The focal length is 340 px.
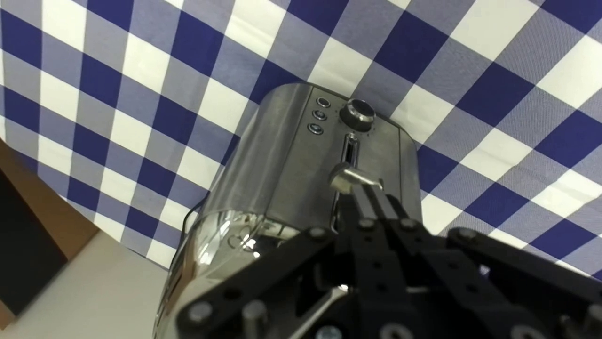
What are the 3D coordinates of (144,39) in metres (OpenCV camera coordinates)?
(-0.141, -0.119, 0.314)

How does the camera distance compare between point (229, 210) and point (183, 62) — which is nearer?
point (229, 210)

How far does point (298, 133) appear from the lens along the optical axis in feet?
0.783

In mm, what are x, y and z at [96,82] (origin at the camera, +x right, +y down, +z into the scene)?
(-205, -89, 349)

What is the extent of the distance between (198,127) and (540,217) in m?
0.353

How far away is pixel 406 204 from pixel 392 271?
0.143 meters

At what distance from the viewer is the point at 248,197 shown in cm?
19.6

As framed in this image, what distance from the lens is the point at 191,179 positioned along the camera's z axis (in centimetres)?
39.8

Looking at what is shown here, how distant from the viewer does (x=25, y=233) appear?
745 millimetres

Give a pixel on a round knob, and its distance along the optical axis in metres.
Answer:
(358, 114), 0.260 metres

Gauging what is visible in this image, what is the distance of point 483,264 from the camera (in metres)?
0.112

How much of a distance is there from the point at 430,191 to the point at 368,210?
0.228 m

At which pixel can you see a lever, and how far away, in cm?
(348, 177), 18.7 cm

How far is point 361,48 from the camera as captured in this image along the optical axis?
28.3 cm

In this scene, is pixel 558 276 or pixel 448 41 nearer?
pixel 558 276

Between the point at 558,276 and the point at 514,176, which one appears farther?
the point at 514,176

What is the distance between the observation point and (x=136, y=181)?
1.362 feet

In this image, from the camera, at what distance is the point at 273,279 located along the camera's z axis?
0.096 meters

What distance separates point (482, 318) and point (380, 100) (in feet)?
0.815
